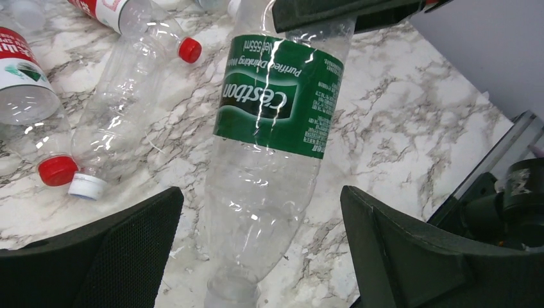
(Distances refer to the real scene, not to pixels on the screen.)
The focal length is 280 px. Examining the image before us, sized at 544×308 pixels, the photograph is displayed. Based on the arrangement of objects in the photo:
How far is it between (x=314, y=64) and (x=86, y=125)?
0.328m

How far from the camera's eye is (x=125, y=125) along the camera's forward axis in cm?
35.8

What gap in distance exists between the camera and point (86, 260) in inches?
2.78

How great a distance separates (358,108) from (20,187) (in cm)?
46.1

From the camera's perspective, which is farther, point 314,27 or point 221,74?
point 221,74

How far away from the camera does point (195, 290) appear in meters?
0.303

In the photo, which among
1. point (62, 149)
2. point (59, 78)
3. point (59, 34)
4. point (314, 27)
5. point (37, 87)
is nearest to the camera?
point (314, 27)

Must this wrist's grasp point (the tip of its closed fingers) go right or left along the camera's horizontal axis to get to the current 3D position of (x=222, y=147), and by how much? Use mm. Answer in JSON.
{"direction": "left", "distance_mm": 21}

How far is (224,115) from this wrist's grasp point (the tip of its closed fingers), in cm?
4.6

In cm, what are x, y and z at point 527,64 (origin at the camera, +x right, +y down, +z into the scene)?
(47.3, -17.4, 51.5)

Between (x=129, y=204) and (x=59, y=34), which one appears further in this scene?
(x=59, y=34)

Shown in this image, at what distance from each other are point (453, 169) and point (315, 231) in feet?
0.889

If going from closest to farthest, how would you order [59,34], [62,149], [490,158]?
1. [62,149]
2. [59,34]
3. [490,158]

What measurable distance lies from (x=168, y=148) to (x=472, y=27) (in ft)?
2.014

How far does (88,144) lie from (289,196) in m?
0.298

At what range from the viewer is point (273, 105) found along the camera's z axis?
0.139 meters

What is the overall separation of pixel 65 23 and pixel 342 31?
1.443ft

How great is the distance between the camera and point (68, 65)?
1.225 ft

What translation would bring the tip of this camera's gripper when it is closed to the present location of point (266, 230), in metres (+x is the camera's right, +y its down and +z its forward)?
(0.003, 0.022, 0.003)

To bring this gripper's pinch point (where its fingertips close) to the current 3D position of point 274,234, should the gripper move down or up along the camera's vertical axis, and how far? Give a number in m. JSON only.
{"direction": "down", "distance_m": 0.024}

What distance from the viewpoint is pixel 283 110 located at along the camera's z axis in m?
0.139

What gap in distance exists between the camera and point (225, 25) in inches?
18.35

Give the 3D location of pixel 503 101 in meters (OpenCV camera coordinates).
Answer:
(0.473, -0.115, 0.568)

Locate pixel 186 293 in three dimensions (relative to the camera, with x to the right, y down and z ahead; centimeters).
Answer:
(-9.6, 14.7, 30.0)

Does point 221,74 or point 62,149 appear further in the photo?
point 221,74

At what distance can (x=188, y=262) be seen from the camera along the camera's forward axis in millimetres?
312

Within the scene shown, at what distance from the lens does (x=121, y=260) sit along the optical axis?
0.088 meters
